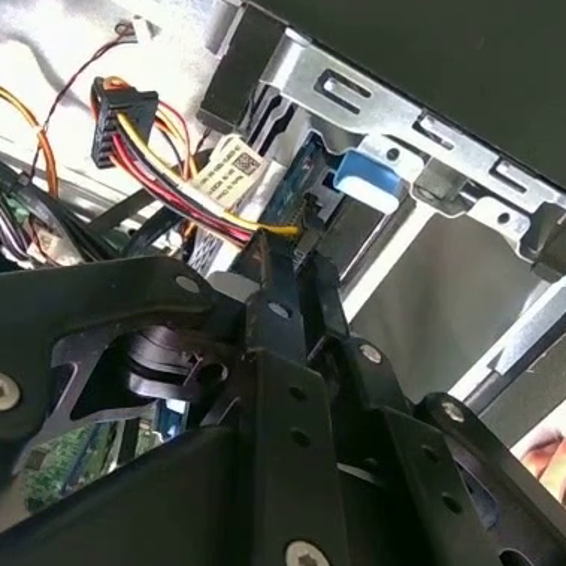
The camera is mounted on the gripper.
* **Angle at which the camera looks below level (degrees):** 59
